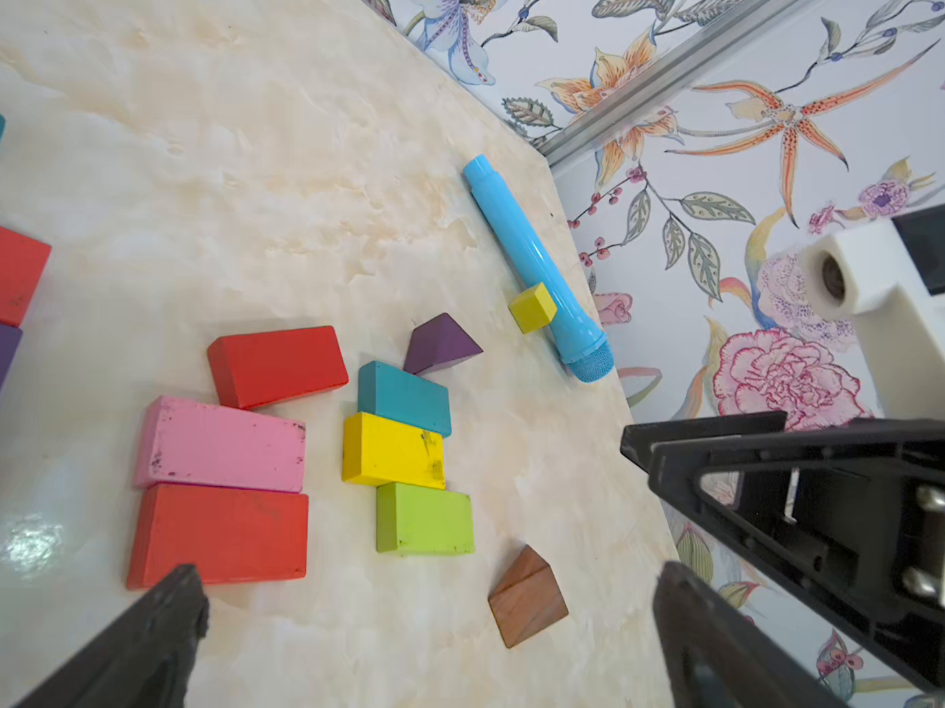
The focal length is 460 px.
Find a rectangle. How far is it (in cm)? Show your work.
Location: (207, 444)
Opposite edges: (140, 441), (304, 446)
Apparent size = √((304 - 140)² + (446 - 441)²) = 164 px
Physical size ≈ 6.0 cm
Distance from the camera = focal length × physical size / apparent size = 460 × 6.0 / 164 = 16.8 cm
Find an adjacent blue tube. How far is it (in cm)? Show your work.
Location: (578, 335)
Opposite edges: (474, 160), (601, 377)
Apparent size = √((601 - 474)² + (377 - 160)²) = 251 px
Physical size ≈ 23.0 cm
Distance from the camera = focal length × physical size / apparent size = 460 × 23.0 / 251 = 42.2 cm
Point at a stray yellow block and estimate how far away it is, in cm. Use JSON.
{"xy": [390, 452], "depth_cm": 23.5}
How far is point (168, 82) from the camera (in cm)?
23.4
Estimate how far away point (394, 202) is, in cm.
35.0
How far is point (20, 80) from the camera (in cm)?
18.2
